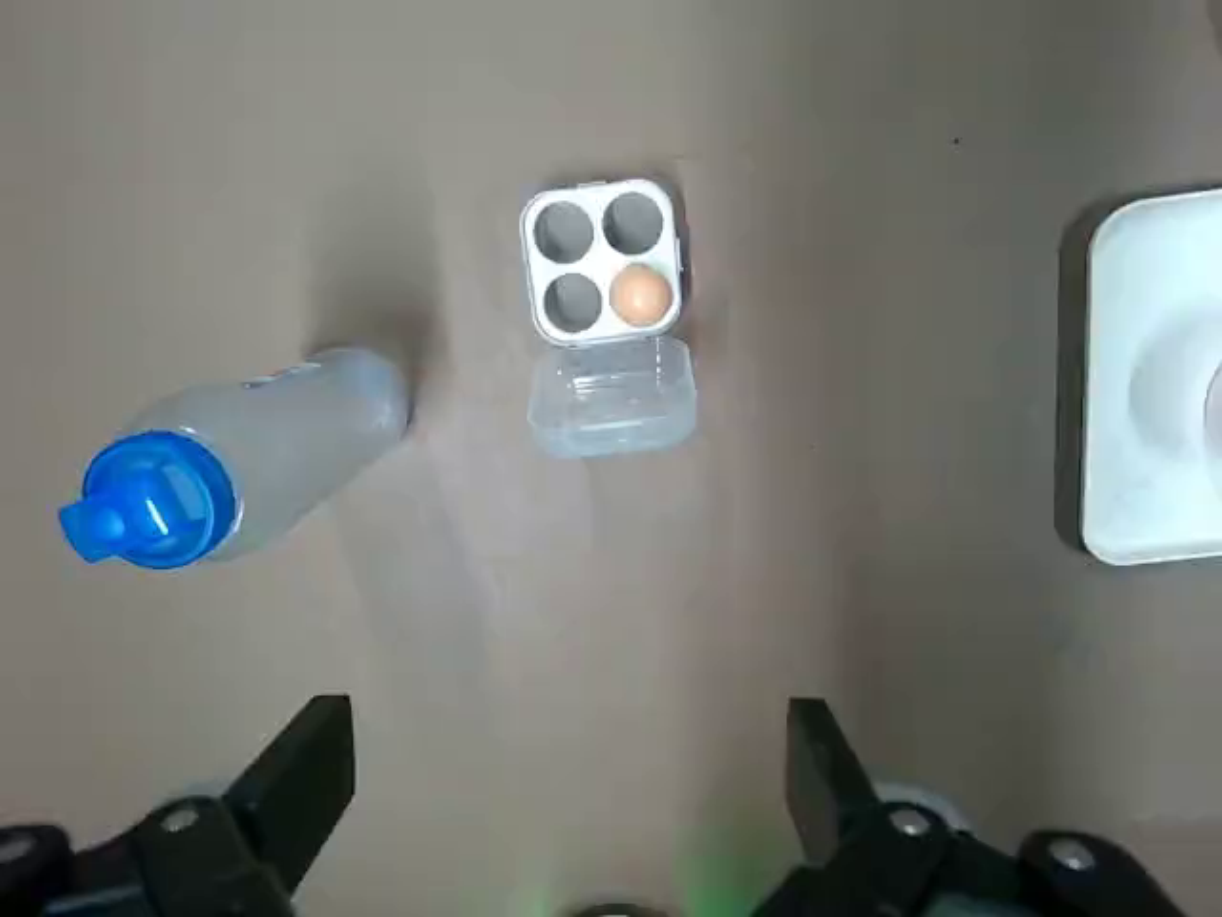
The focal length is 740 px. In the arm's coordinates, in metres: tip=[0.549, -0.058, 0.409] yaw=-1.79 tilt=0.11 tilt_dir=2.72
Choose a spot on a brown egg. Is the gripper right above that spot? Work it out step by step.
Brown egg: at (642, 295)
Going straight down, the gripper lands at: (619, 441)
Gap right in the picture ≈ 0.014 m
Gap up in the picture ≈ 0.082 m
Picture right, in the arm's axes = (cos(yaw), sin(yaw)) = (cos(-1.79), sin(-1.79)) = (-0.217, -0.976)
Picture up, in the arm's axes = (-sin(yaw), cos(yaw)) = (0.976, -0.217)
Move = gap right × picture right + gap up × picture up = 0.014 × (-0.217, -0.976) + 0.082 × (0.976, -0.217) = (0.077, -0.031) m
New position = tip + move = (0.549, -0.058) + (0.077, -0.031) = (0.626, -0.089) m
Distance to move = √(0.077² + (-0.031)²) = 0.083 m
Lined up (within 0.02 m)? 0.083 ≥ 0.02, so no
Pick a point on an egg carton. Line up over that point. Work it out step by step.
Egg carton: at (583, 230)
Going straight down, the gripper lands at: (619, 441)
Gap right in the picture ≈ -0.027 m
Gap up in the picture ≈ 0.125 m
Picture right, in the arm's axes = (cos(yaw), sin(yaw)) = (cos(-1.79), sin(-1.79)) = (-0.217, -0.976)
Picture up, in the arm's axes = (-sin(yaw), cos(yaw)) = (0.976, -0.217)
Move = gap right × picture right + gap up × picture up = -0.027 × (-0.217, -0.976) + 0.125 × (0.976, -0.217) = (0.128, -0.001) m
New position = tip + move = (0.549, -0.058) + (0.128, -0.001) = (0.677, -0.059) m
Distance to move = √(0.128² + (-0.001)²) = 0.128 m
Lined up before moving (within 0.02 m)? 0.128 ≥ 0.02, so no
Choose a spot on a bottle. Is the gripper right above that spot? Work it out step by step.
Bottle: at (218, 467)
Going straight down, the gripper lands at: (619, 441)
Gap right in the picture ≈ -0.176 m
Gap up in the picture ≈ 0.011 m (measured in the arm's xy plane; from this camera angle, the point appears below the landing spot)
Picture right, in the arm's axes = (cos(yaw), sin(yaw)) = (cos(-1.79), sin(-1.79)) = (-0.217, -0.976)
Picture up, in the arm's axes = (-sin(yaw), cos(yaw)) = (0.976, -0.217)
Move = gap right × picture right + gap up × picture up = -0.176 × (-0.217, -0.976) + 0.011 × (0.976, -0.217) = (0.049, 0.169) m
New position = tip + move = (0.549, -0.058) + (0.049, 0.169) = (0.598, 0.111) m
Distance to move = √(0.049² + 0.169²) = 0.176 m
Lined up (within 0.02 m)? 0.176 ≥ 0.02, so no
